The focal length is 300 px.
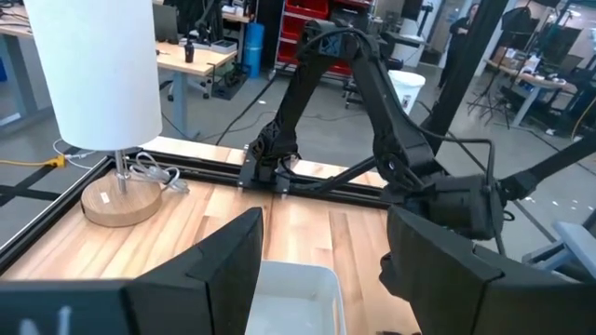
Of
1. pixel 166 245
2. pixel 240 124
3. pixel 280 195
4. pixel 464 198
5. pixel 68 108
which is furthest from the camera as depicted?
pixel 240 124

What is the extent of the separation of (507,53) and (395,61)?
82.13 inches

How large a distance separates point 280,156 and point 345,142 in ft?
8.007

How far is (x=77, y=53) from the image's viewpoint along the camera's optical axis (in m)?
0.405

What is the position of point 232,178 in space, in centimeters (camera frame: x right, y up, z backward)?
(-16.9, -2.0, -75.0)

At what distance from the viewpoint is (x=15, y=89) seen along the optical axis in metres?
2.221

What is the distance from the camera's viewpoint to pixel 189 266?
63 millimetres

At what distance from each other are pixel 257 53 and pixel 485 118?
3773mm

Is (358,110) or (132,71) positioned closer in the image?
(132,71)

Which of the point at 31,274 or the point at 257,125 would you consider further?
the point at 257,125

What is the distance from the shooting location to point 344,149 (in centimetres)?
296.1

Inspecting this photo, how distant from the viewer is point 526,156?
3812 millimetres

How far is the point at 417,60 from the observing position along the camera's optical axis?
410.7 cm

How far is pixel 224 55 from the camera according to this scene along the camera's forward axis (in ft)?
6.757

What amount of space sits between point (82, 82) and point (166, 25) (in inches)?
76.11

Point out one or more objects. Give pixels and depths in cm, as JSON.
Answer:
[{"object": "lamp", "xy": [98, 75], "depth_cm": 42.7}]

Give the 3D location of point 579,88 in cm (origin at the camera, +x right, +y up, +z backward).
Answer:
(398.4, 116.3, -426.2)

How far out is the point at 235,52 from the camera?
85.43 inches
